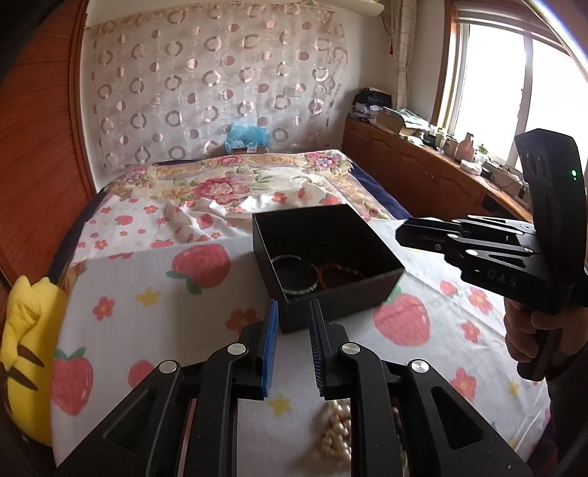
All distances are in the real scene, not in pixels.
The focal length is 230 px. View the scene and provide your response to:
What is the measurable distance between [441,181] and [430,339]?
1.365 m

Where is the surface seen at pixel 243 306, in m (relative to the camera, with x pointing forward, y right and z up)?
(0.225, -0.051, -0.059)

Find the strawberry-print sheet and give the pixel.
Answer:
(154, 330)

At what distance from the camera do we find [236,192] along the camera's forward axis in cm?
96.7

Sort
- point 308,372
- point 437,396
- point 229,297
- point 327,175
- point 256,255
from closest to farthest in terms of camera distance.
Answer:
1. point 437,396
2. point 308,372
3. point 229,297
4. point 256,255
5. point 327,175

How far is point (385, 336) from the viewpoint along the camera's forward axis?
0.210 m

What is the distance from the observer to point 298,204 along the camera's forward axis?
0.883 meters

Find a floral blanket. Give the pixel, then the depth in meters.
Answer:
[220, 183], 1.027 meters

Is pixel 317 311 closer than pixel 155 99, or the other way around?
pixel 317 311

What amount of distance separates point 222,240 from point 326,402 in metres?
0.235

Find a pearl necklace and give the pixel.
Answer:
(336,429)

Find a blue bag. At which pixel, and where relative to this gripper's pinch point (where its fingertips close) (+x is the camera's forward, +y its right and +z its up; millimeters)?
[246,137], offset (1618, -405, 997)

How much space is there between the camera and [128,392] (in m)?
0.130

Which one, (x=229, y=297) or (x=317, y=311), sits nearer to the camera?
(x=317, y=311)

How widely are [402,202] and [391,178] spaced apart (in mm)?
222

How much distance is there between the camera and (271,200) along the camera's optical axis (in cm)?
91.0

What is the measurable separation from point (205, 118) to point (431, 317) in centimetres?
199.9

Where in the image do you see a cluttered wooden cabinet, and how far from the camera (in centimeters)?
(422, 161), 128.7 centimeters

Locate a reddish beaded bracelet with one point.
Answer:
(332, 273)

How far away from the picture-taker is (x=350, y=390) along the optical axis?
0.210ft

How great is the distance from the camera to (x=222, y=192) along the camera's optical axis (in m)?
0.962

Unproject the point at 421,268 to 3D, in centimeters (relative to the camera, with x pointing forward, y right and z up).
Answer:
(29.3, 18.8, -2.9)

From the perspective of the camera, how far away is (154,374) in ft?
0.189
